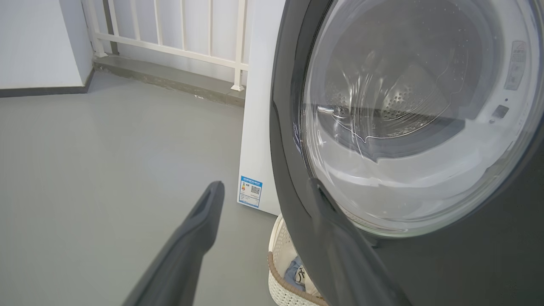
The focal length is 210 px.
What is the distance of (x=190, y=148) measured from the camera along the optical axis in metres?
0.83

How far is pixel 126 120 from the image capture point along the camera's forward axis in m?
0.92

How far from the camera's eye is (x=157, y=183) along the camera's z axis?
2.167ft

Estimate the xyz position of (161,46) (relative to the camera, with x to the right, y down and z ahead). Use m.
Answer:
(-0.638, -0.595, 1.196)

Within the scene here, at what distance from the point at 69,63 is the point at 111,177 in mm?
744

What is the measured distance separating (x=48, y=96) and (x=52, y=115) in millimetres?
232

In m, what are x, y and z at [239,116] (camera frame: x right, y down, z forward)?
(-0.170, -0.168, 1.112)

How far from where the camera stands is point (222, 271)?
479 millimetres

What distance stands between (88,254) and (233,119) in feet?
2.50

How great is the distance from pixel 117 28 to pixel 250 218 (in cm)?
135.8

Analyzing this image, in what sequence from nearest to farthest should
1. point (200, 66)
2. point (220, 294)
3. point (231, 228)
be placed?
point (220, 294), point (231, 228), point (200, 66)

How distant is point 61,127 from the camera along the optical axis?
80.7 centimetres

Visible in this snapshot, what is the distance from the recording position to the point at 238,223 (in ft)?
1.94

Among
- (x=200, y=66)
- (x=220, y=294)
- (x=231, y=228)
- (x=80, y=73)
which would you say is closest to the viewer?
(x=220, y=294)

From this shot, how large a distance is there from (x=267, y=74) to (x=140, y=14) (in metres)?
1.17

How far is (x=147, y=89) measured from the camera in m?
1.22

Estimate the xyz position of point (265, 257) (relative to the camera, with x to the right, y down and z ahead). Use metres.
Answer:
(-0.016, 0.273, 0.523)

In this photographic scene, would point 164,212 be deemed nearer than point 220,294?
No

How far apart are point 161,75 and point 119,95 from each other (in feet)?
0.82

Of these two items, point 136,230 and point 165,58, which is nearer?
point 136,230

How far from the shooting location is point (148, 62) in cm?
133.0

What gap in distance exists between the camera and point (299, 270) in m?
0.46

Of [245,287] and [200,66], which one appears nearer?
[245,287]
